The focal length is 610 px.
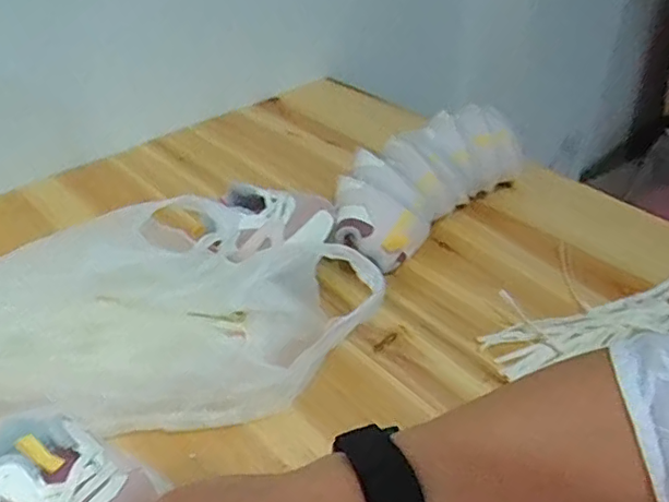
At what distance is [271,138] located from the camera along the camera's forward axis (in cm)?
88.0

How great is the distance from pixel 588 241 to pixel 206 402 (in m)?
0.454

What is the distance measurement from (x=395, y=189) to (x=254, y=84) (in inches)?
36.36

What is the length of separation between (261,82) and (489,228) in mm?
897

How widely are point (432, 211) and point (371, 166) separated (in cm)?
9.5

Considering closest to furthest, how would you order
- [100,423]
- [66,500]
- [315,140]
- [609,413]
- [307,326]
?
[609,413] → [66,500] → [100,423] → [307,326] → [315,140]

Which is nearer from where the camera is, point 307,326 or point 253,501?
point 253,501

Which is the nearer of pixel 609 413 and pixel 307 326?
pixel 609 413

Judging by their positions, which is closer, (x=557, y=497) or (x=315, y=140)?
(x=557, y=497)

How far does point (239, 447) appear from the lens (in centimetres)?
47.3

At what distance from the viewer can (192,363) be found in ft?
1.579

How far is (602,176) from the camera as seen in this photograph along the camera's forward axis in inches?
104.46

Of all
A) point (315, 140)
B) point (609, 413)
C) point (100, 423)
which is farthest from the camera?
point (315, 140)

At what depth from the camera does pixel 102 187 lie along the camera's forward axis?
76.2 cm

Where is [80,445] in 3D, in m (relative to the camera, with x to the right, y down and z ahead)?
(-0.159, 0.122, 0.386)

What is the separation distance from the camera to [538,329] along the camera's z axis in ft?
1.808

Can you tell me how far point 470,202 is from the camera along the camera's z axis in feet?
2.297

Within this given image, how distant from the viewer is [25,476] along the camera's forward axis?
1.172ft

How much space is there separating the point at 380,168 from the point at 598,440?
15.02 inches

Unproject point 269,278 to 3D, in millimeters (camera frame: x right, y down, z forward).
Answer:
(-56, 24, 522)

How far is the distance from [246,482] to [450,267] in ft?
1.298

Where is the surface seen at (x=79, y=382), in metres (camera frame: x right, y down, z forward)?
(-0.209, 0.108, 0.506)

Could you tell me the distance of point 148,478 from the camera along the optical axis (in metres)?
0.393
